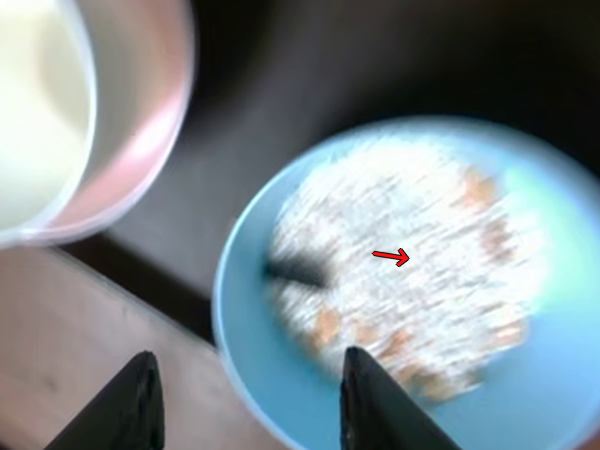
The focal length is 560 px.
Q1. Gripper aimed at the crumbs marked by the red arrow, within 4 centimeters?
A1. no

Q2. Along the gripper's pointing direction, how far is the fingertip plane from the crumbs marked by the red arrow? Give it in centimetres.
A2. 10.9

